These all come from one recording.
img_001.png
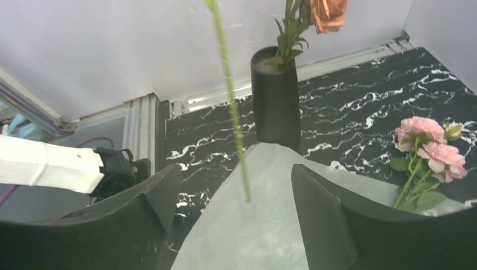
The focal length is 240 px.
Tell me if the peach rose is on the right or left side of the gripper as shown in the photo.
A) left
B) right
B

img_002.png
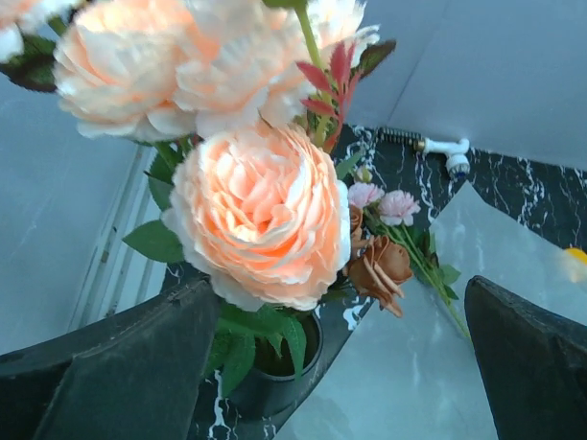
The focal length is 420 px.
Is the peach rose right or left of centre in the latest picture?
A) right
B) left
B

